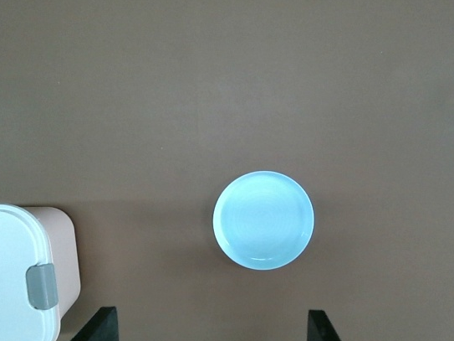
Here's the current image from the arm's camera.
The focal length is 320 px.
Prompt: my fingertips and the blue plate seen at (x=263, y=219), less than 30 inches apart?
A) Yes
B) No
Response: A

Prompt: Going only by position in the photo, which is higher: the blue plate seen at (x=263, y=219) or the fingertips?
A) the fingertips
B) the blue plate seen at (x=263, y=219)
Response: B

